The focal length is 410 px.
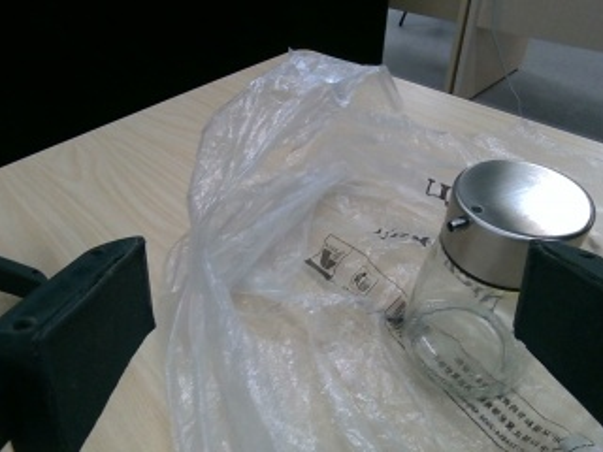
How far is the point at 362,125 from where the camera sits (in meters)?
0.295

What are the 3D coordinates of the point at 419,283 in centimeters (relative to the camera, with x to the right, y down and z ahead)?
(5.9, 2.9, 20.8)

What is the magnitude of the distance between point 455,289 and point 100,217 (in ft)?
0.908

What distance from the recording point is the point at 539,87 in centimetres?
183.1

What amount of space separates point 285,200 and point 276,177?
0.016 metres

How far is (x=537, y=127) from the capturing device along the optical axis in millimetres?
399

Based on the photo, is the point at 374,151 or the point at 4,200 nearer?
the point at 374,151

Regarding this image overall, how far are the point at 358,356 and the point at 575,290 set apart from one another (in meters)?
0.158

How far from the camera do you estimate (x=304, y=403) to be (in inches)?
8.14

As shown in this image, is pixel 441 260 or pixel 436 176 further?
pixel 436 176

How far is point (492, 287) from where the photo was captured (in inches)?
6.38

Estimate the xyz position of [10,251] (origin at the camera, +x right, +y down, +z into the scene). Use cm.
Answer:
(-22.2, 1.9, 30.5)

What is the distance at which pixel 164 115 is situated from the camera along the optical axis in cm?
44.8

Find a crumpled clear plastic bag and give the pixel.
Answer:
[291,234]

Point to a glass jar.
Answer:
(485, 283)

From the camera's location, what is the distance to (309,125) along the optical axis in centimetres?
22.3

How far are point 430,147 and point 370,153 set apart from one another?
5.6 centimetres

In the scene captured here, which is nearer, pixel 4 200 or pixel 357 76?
pixel 357 76

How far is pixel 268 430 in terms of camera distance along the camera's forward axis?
130 millimetres
